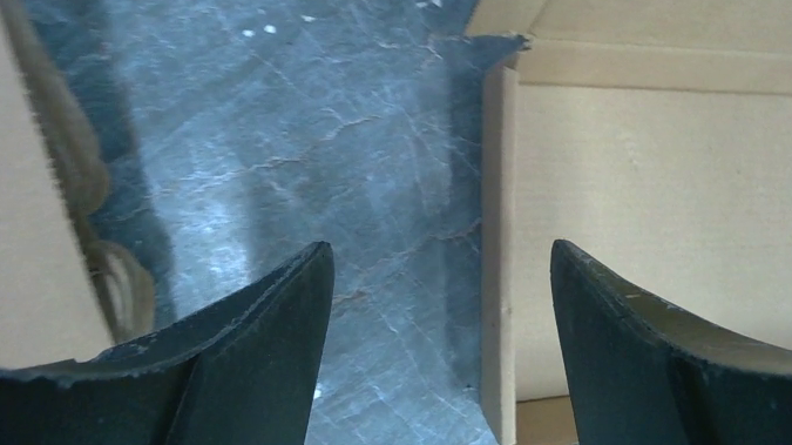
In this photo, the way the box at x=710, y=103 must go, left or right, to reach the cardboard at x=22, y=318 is left.
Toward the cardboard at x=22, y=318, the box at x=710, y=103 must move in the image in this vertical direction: down.
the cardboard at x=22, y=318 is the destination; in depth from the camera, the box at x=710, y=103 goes closer
